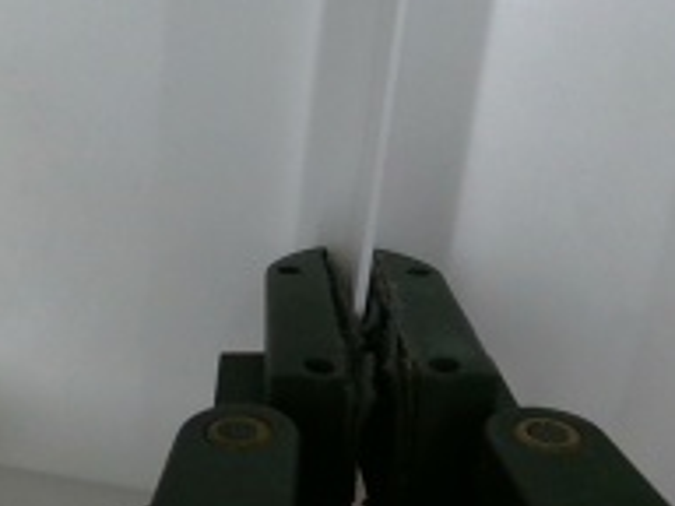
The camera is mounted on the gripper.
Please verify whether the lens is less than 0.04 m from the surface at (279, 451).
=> No
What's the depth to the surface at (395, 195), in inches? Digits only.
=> 7
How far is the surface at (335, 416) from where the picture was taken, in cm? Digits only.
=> 8
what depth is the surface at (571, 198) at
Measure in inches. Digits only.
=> 7
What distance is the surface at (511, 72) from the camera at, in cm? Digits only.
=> 17
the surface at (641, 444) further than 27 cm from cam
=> No
